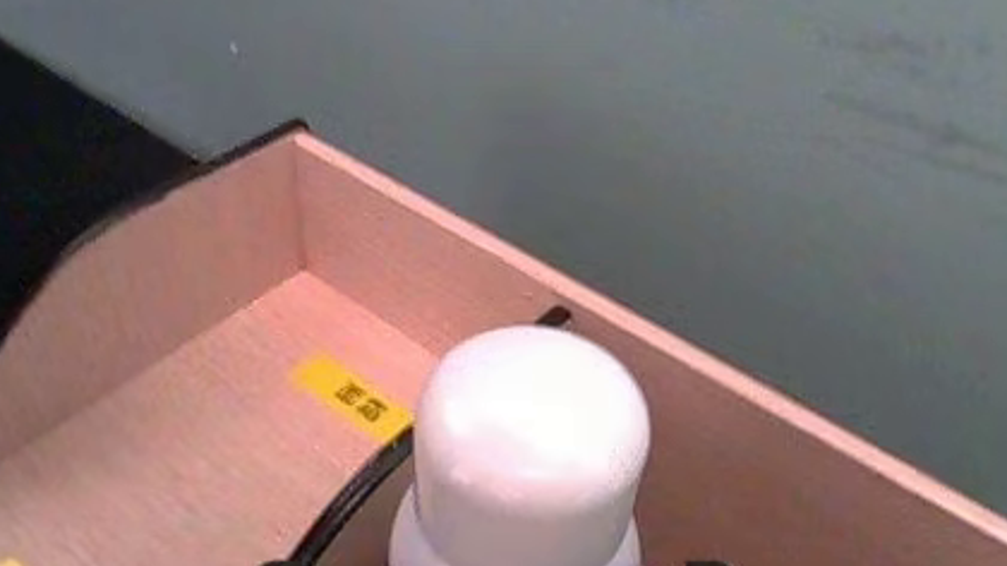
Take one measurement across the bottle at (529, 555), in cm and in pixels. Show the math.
Physical size ≈ 4.1 cm
Endpoints: (392, 545), (638, 563)
Apparent size = √((638 - 392)² + (563 - 545)²) = 247 px
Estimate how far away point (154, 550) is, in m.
0.243
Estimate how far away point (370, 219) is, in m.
0.283
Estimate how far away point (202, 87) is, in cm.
49.7
